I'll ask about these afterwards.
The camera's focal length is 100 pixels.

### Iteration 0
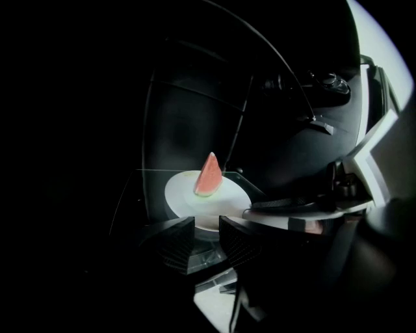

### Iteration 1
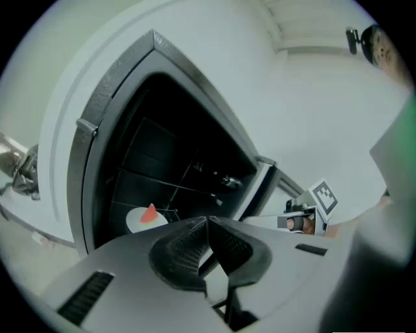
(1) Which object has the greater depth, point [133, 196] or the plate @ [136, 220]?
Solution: Point [133, 196]
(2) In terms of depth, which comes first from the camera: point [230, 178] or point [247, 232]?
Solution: Point [247, 232]
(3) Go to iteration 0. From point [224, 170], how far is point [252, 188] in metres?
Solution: 0.14 m
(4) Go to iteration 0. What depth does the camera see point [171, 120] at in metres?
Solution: 0.23 m
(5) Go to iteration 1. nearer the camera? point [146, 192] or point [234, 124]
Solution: Point [234, 124]
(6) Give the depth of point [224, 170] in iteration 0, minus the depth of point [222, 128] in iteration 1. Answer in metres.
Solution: 0.23 m
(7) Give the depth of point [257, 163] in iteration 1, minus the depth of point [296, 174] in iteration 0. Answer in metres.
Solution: 0.10 m
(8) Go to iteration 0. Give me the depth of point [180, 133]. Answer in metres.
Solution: 0.25 m
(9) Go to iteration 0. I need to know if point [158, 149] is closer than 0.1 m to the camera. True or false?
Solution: False
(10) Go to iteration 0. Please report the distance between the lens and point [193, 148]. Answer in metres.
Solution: 0.29 m
